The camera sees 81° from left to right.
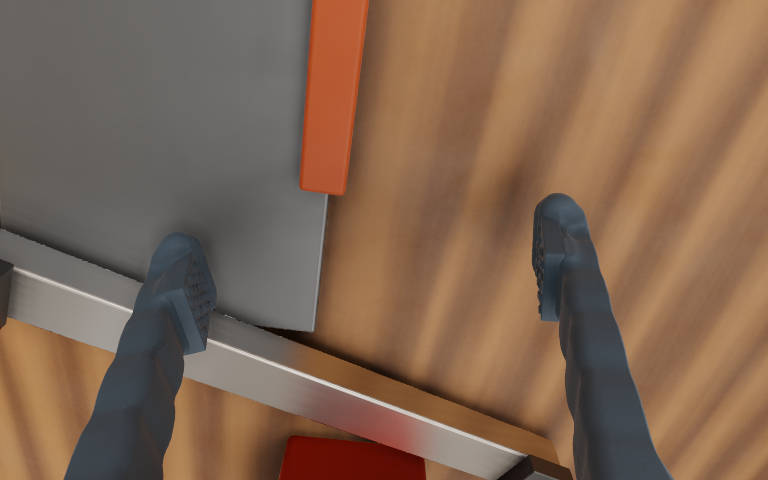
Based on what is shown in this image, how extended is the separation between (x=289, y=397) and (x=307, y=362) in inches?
0.77

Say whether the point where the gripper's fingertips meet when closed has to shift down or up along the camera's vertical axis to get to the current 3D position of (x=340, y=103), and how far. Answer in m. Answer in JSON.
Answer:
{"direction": "up", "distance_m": 0.051}

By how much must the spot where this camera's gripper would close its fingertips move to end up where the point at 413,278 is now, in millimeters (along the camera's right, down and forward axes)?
(20, 15, 36)

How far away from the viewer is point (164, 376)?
121mm

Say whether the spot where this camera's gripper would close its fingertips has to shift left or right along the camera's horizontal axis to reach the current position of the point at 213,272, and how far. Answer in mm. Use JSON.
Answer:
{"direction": "left", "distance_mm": 70}

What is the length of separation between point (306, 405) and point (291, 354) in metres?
0.03

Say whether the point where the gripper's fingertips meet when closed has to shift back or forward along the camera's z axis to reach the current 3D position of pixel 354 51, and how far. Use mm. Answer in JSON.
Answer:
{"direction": "back", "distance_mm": 26}

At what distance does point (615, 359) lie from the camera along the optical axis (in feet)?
0.32

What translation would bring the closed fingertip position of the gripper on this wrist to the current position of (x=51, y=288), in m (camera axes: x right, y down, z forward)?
(-0.126, 0.016, 0.001)

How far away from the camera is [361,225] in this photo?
0.655ft

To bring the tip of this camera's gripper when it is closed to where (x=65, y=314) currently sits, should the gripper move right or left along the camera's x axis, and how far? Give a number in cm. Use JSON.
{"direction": "left", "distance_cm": 12.5}

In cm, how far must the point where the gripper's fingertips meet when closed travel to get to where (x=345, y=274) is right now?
3.9

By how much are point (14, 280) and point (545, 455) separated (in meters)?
0.26

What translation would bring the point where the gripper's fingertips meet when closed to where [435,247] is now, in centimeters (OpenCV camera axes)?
(2.9, 0.0, 2.8)

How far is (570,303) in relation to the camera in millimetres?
117

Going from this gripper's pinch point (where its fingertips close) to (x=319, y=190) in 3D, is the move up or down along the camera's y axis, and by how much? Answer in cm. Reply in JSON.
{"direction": "up", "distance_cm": 2.2}

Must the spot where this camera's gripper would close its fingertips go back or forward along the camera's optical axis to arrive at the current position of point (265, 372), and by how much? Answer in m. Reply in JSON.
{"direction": "forward", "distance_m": 0.027}

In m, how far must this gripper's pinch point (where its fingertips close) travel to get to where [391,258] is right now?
0.03

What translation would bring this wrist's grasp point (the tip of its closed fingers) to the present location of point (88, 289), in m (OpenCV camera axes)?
(-0.114, 0.017, 0.005)

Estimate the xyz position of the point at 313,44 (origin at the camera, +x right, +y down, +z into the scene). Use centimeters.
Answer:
(-2.3, -6.5, 15.0)
